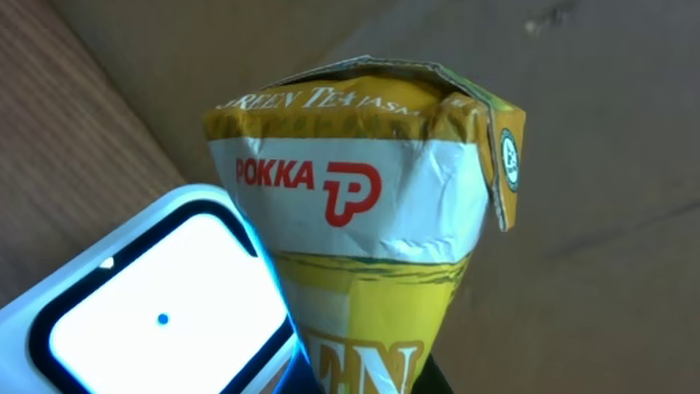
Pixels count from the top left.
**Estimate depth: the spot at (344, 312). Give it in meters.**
Approximately 0.065 m.

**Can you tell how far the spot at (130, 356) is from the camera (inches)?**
Approximately 6.5 in.

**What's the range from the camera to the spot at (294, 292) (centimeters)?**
Approximately 6.9 cm.

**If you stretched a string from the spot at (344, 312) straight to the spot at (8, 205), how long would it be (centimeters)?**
Approximately 22.6 cm.

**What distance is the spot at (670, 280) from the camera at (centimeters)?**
Approximately 19.7 cm.

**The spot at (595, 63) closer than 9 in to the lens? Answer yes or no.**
Yes.

